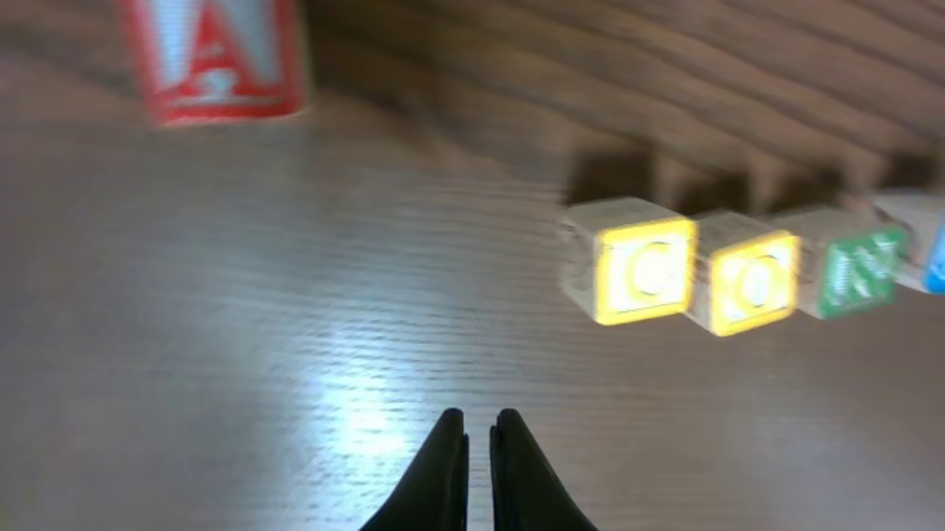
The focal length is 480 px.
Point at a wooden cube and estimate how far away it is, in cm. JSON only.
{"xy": [851, 244], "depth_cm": 15.6}
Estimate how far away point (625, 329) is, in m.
0.184
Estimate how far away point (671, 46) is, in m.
0.151
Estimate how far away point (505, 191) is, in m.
0.154
